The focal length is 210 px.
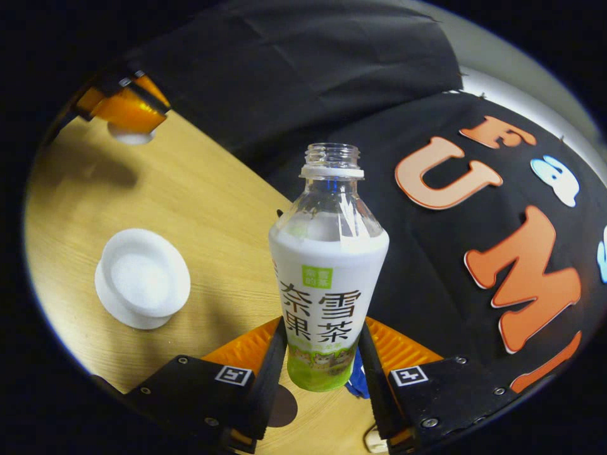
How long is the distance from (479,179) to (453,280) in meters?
0.34

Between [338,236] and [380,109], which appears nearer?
[338,236]

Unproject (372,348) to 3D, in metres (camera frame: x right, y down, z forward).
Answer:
(0.035, 0.073, 0.084)

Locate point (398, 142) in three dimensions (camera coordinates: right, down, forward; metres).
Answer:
(0.322, -0.342, 0.592)

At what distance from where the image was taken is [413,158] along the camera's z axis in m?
0.54

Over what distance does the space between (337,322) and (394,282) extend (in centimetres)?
43.0

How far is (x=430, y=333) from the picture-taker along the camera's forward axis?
0.33 m

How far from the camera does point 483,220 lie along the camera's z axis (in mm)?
358

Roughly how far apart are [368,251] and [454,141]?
2.376ft

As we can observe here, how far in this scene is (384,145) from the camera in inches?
24.04

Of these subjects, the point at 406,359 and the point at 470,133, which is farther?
the point at 470,133

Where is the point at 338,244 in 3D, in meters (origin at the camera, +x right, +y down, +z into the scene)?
(0.012, 0.007, 0.071)

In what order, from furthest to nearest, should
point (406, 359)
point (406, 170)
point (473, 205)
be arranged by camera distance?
point (406, 170)
point (473, 205)
point (406, 359)

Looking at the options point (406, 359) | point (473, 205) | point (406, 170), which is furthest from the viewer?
point (406, 170)

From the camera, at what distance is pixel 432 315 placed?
0.35m

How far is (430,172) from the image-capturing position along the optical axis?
493 millimetres

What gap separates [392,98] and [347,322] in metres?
0.93

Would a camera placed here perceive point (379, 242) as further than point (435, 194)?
No

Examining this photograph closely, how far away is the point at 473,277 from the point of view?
1.068ft

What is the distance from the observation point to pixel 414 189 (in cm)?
50.3

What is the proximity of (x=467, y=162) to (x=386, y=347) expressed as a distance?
0.65 meters

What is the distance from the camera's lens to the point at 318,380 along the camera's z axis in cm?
10.3

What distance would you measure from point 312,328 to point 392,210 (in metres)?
0.52
